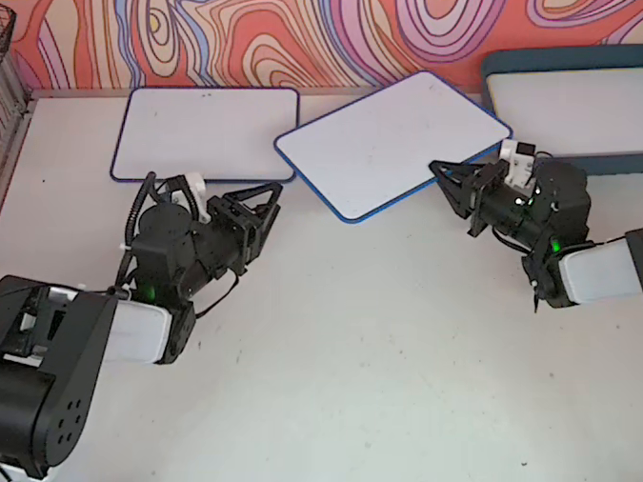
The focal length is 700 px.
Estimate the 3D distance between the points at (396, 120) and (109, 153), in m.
0.471
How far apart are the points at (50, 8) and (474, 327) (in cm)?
82.1
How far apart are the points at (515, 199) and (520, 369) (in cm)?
22.2
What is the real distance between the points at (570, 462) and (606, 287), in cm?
27.2
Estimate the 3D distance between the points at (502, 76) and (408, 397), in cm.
57.8
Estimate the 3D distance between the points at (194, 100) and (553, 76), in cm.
62.5
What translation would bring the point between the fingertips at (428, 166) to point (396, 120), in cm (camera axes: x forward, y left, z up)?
9.5, 3.3, 6.9
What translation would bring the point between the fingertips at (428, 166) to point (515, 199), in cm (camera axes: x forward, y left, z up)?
-8.6, -9.8, -4.1
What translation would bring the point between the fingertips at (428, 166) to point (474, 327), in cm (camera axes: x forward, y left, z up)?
-1.4, -6.2, -22.0
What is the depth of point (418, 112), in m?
1.068
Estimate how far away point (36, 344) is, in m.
0.551
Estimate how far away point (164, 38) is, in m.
1.177
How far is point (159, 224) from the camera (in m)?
0.745
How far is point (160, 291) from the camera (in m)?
0.759
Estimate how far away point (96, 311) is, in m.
0.526
